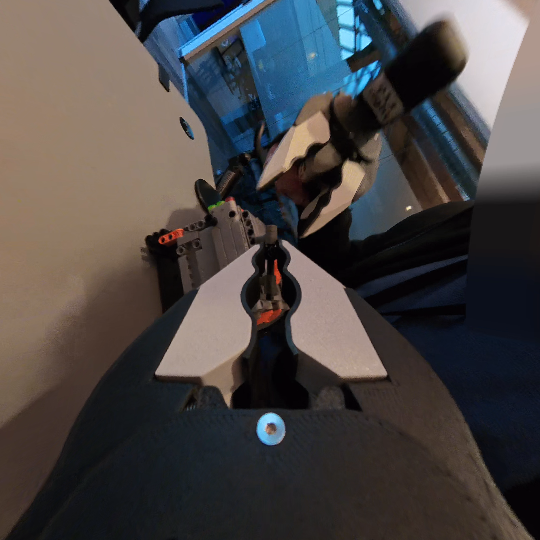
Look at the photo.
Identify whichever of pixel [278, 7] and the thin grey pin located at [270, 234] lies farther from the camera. Pixel [278, 7].
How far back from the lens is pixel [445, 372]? Roughly 22.6 centimeters.
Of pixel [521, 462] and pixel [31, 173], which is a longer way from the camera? Pixel [521, 462].
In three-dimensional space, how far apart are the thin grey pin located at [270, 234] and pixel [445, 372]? Roughly 22.6 centimeters.
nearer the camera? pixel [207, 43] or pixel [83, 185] Pixel [83, 185].
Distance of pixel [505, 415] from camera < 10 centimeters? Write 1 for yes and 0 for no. 0
